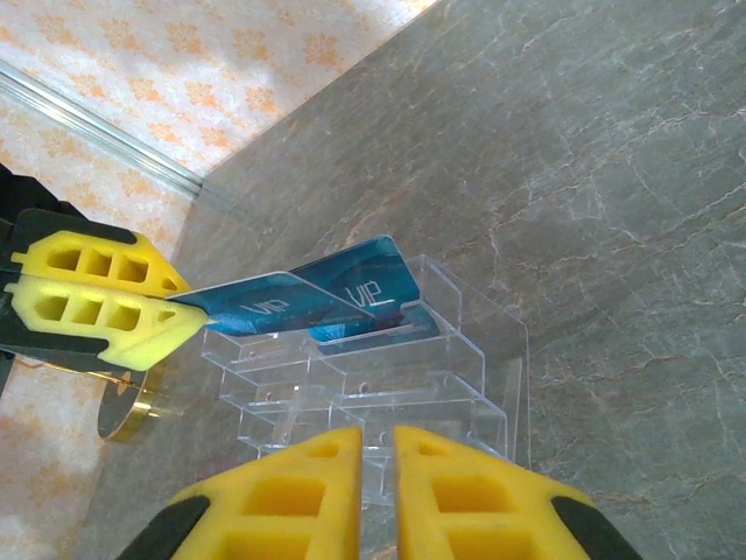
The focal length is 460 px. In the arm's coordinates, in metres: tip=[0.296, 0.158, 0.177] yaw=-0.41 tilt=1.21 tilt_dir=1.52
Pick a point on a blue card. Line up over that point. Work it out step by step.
Blue card: at (368, 274)
Where the gripper would land: (645, 520)
Gap right in the image ≈ -0.061 m
Gap up in the image ≈ 0.102 m
Image right, in the arm's axes = (cos(yaw), sin(yaw)) = (cos(-0.41), sin(-0.41)) = (0.917, -0.399)
Image up, in the arm's axes = (-sin(yaw), cos(yaw)) = (0.399, 0.917)
Move = gap right * image right + gap up * image up = -0.061 * (0.917, -0.399) + 0.102 * (0.399, 0.917) = (-0.015, 0.118) m
Goal = tip + move = (0.296, 0.158) + (-0.015, 0.118) = (0.281, 0.276) m
Length of the move = sqrt((-0.015)^2 + 0.118^2) = 0.119 m
Lined up before the move (within 0.02 m)? 0.119 >= 0.02, so no
